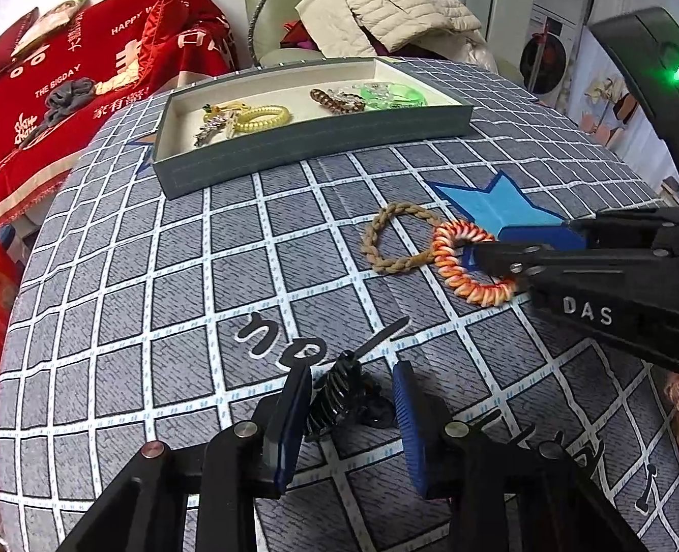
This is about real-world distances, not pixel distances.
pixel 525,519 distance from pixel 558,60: 99 in
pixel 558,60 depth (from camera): 54 in
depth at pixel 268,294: 6 in
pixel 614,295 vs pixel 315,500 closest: pixel 614,295
